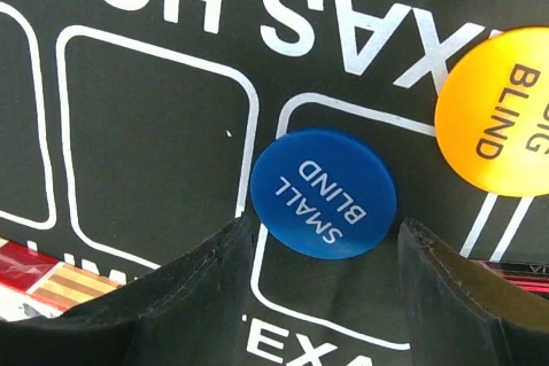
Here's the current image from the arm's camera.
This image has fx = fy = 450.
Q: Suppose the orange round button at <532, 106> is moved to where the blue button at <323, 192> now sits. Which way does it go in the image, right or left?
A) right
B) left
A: B
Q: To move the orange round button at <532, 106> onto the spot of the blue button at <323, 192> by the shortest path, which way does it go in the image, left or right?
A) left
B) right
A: A
